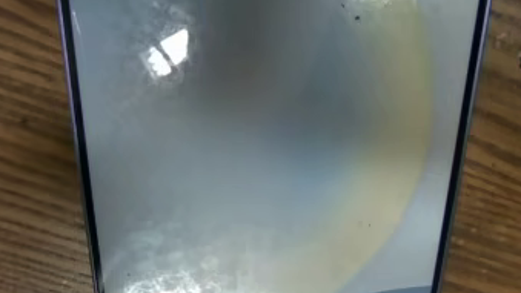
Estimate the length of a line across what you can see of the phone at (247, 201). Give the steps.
True size ≈ 7.6 cm
Edge pixels: (85, 201), (454, 201)
Size in the image = 454 − 85 = 369 px
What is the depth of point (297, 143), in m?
0.098
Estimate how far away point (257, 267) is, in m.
0.107
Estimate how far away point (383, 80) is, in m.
0.094
